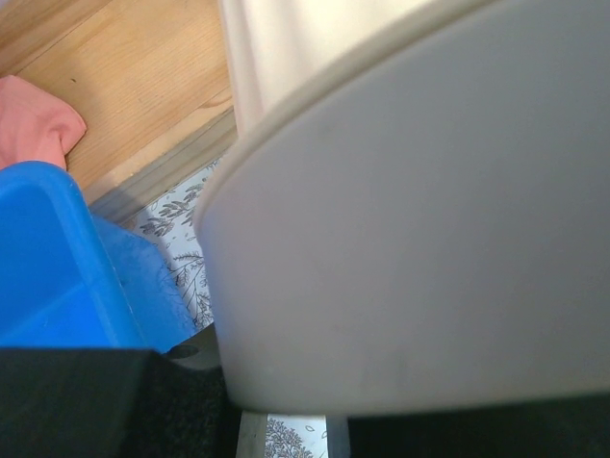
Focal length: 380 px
the point at x=75, y=336 observed depth:
34cm
depth reading for the point at x=153, y=158:
29cm
lens-to-point at x=139, y=212 distance:
35cm
